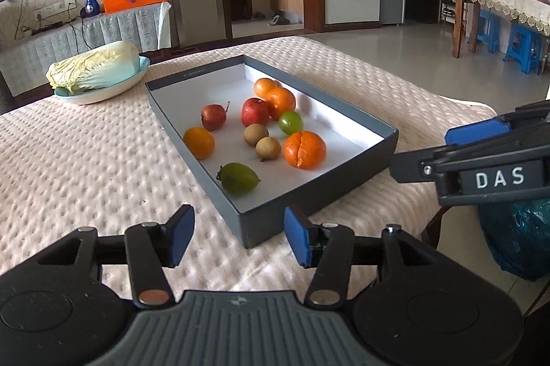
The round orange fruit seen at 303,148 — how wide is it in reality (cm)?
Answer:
4 cm
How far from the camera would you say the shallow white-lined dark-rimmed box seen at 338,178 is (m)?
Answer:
0.22 m
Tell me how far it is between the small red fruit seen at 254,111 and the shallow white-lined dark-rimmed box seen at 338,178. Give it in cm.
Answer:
14 cm
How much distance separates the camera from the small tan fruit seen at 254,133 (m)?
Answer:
0.30 m
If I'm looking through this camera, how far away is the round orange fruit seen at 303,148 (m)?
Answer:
0.26 m
